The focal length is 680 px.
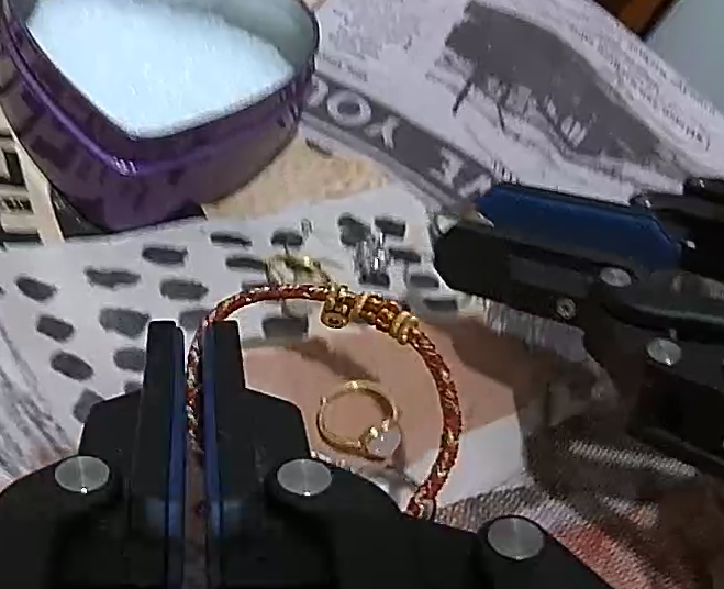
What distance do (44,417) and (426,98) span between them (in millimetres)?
179

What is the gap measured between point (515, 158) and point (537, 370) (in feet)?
0.317

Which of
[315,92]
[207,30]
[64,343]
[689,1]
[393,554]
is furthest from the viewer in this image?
[689,1]

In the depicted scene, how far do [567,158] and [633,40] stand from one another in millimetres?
147

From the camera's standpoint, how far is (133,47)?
0.586 ft

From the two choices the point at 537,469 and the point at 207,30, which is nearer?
the point at 537,469

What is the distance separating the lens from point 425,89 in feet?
0.821

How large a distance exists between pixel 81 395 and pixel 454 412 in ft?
0.262

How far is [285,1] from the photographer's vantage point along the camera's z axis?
0.684 ft

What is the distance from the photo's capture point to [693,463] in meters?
0.107

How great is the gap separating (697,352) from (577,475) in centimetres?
5.6

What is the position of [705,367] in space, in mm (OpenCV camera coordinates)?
(63, 15, 111)

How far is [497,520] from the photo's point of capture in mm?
80

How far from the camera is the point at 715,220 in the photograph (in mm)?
167

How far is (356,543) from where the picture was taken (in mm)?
75

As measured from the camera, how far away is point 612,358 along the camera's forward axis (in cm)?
13.1

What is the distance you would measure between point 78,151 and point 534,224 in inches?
4.84

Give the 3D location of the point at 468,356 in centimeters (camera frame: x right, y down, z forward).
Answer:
(3.0, 1.7, 18.5)

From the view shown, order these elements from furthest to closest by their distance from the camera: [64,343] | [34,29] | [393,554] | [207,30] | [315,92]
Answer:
[315,92]
[207,30]
[34,29]
[64,343]
[393,554]

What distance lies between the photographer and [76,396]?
0.138 metres

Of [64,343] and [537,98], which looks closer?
[64,343]

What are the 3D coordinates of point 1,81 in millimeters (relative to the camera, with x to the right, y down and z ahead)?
(-105, -61, 170)
